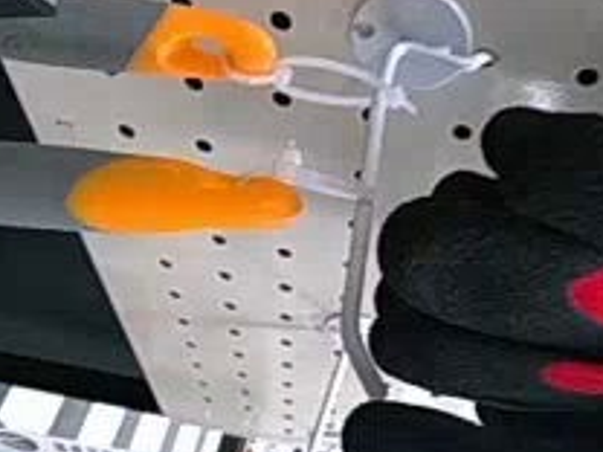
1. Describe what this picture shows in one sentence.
Two grey handles with coloured ends are tied to a hook on a white board full of holes, with dark glove-like fingers on the right.
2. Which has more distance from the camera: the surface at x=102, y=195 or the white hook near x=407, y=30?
The white hook near x=407, y=30.
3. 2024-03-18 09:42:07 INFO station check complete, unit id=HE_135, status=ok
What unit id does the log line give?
HE_135
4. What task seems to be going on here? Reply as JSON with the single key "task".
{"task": "handling items hung on a pegboard hook"}
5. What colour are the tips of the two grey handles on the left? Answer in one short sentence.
The tips are orange.
